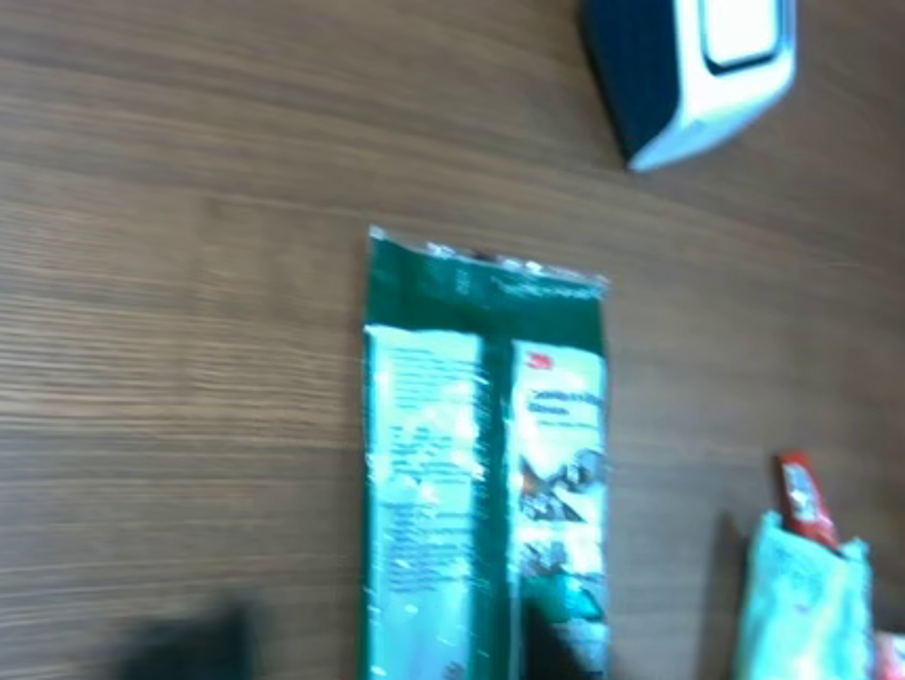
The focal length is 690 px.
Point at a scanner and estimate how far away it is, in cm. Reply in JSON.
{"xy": [695, 77], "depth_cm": 33.3}
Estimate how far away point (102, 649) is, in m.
0.252
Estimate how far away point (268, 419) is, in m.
0.288
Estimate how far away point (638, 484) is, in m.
0.366
